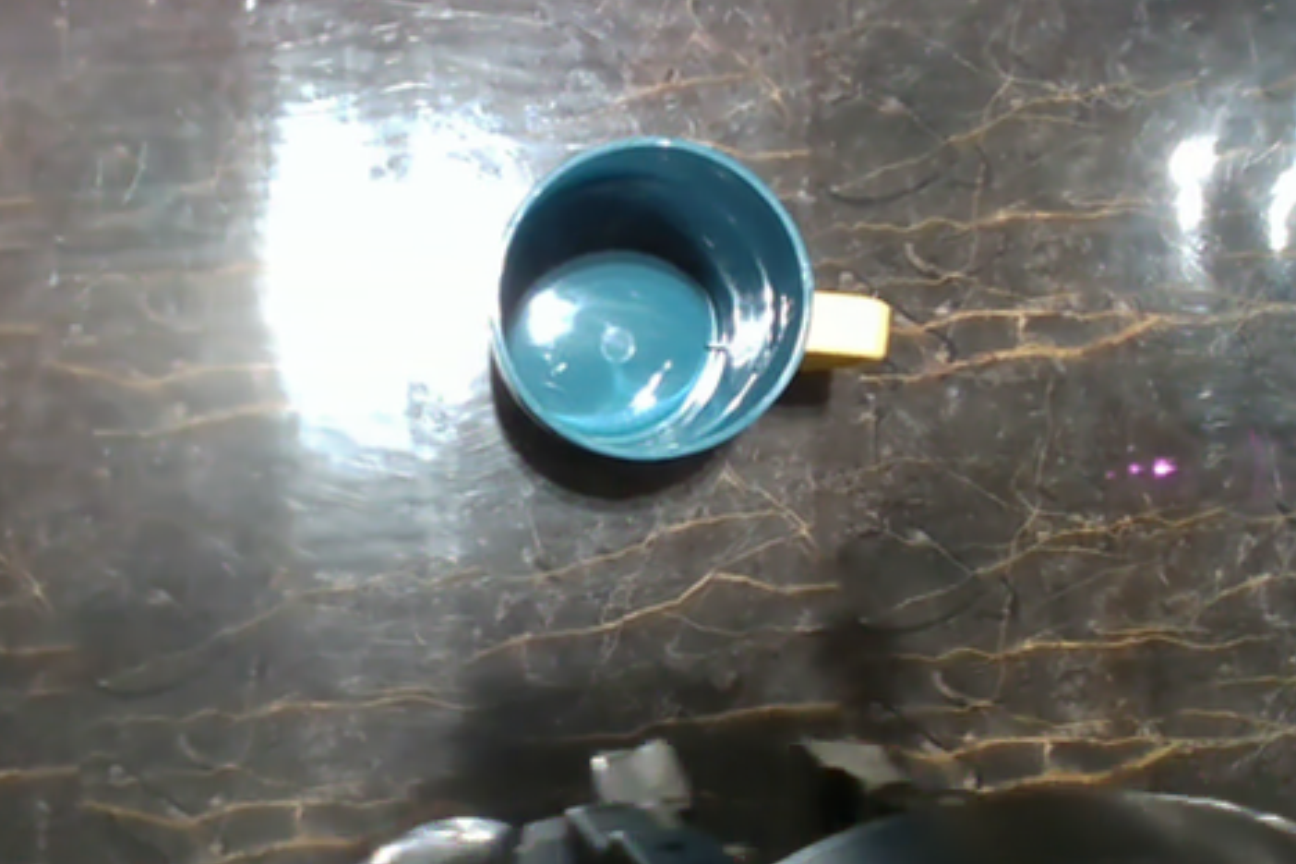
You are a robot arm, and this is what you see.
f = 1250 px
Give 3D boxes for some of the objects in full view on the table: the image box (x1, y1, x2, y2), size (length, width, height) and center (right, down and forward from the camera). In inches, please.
1. teal mug: [493, 138, 889, 462]; [3.9, 3.1, 4.0]; [0.0, -1.2, 14.9] in

